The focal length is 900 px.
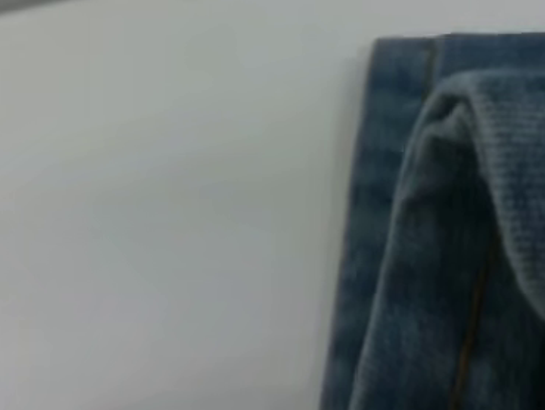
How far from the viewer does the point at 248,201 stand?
25.0cm

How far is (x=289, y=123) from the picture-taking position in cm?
26.1

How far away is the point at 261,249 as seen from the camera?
24.1 centimetres

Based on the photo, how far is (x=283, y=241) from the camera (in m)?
0.24

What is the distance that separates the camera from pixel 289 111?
0.862ft

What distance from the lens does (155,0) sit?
298 millimetres

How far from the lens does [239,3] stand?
11.38 inches
